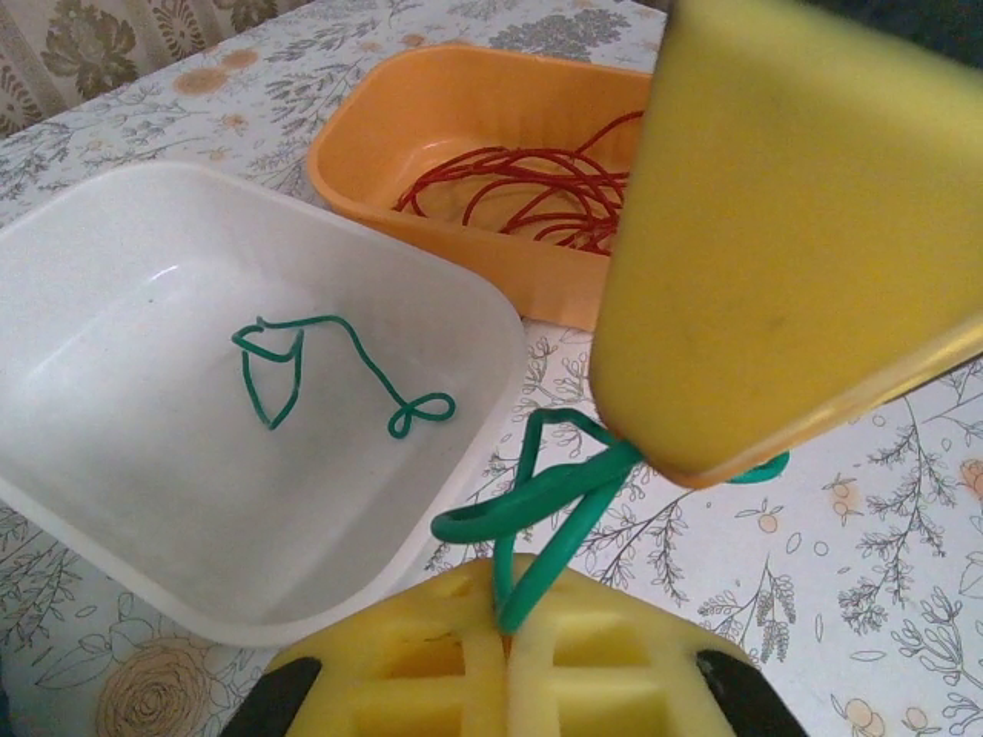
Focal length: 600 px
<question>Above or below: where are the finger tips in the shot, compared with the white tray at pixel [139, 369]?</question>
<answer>below</answer>
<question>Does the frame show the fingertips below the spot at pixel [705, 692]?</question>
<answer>no</answer>
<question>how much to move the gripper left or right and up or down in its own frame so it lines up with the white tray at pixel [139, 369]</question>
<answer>18.3 centimetres to the left, 5.9 centimetres down</answer>
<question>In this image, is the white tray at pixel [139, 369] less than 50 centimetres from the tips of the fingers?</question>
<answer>yes</answer>
